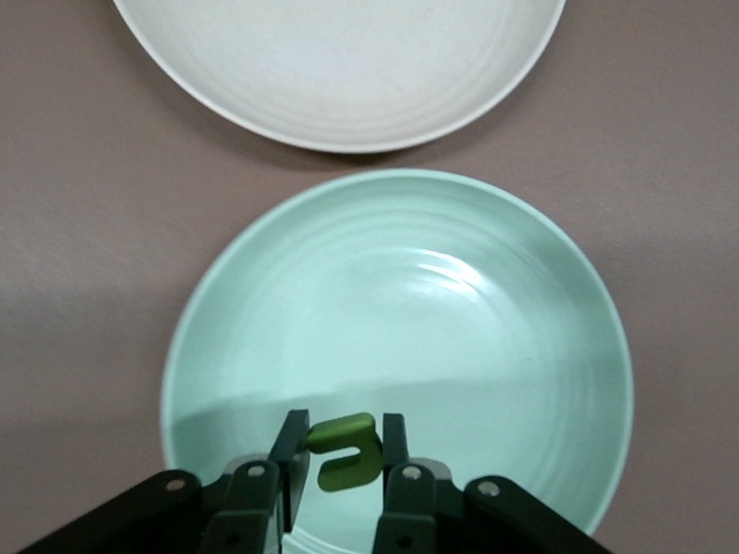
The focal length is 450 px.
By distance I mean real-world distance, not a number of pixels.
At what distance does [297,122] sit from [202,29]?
57 mm

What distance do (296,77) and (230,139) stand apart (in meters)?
0.040

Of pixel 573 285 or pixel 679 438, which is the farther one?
pixel 679 438

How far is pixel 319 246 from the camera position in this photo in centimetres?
19.4

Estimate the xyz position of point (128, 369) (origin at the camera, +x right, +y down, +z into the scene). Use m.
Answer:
(-0.109, 0.039, 0.198)

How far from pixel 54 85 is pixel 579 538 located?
9.81 inches

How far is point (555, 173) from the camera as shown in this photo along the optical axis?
21.8cm

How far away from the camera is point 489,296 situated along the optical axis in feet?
0.685

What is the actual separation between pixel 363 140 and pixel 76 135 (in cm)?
12.6

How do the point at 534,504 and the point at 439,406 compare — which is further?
the point at 439,406

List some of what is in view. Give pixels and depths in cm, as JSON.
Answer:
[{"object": "green letter", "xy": [343, 442], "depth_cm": 14.8}, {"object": "green plate", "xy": [520, 347], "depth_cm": 21.1}]

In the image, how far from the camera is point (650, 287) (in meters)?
0.225

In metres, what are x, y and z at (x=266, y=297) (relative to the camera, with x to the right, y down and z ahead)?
(-0.046, 0.007, 0.193)

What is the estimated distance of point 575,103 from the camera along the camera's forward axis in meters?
0.219

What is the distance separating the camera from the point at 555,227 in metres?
0.191

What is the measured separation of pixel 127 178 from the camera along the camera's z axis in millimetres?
197

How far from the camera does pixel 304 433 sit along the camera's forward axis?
149 millimetres

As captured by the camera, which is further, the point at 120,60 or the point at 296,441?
the point at 120,60
